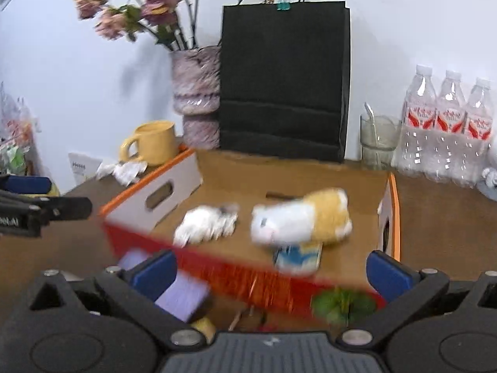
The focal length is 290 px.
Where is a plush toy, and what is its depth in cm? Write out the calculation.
Position in the image: (316, 219)
Endpoints: (251, 231), (348, 212)
Apparent size = √((348 - 251)² + (231 - 212)²) = 99 px
True size ≈ 11.8 cm
Distance = focal length × true size / apparent size = 290 × 11.8 / 99 = 34.6 cm
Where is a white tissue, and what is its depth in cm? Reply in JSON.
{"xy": [125, 172], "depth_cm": 54.3}
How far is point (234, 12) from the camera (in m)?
0.501
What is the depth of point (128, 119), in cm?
89.1
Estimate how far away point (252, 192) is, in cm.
49.2
